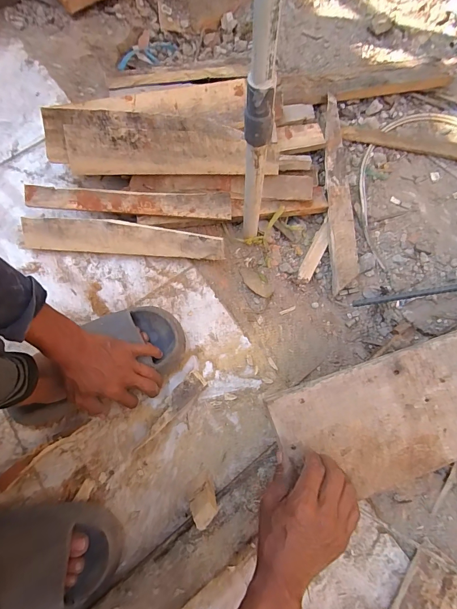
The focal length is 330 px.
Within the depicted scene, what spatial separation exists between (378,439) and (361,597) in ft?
0.737

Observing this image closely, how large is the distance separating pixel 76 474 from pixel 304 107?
0.825 m

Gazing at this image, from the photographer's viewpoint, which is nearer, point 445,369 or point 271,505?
point 271,505

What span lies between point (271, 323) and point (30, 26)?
89.1 cm

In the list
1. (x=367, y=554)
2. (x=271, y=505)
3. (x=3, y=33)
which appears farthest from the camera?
(x=3, y=33)

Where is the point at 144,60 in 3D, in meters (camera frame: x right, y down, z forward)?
(-0.199, -0.573, 0.813)

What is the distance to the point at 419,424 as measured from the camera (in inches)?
17.24

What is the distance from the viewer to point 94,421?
0.508 meters

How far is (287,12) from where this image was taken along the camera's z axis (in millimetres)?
900

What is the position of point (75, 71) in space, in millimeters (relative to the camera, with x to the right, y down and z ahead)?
(-340, -515, 759)

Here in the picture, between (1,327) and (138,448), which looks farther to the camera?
(138,448)

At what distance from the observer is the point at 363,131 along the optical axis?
0.758m

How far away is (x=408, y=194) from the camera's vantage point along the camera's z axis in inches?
28.21

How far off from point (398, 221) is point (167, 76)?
1.904ft

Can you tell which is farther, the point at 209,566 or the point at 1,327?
the point at 209,566

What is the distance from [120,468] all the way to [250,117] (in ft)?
1.648

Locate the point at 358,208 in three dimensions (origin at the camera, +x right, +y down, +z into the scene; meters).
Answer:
(0.268, -0.197, 0.705)

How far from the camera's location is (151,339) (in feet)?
1.729

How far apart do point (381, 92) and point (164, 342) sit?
74.7 centimetres

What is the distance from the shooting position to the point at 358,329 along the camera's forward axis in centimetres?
61.3

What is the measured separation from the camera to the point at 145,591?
1.303 ft

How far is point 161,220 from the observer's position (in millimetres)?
592

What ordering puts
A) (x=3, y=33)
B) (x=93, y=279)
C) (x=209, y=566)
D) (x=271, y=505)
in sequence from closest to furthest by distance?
(x=271, y=505) < (x=209, y=566) < (x=93, y=279) < (x=3, y=33)
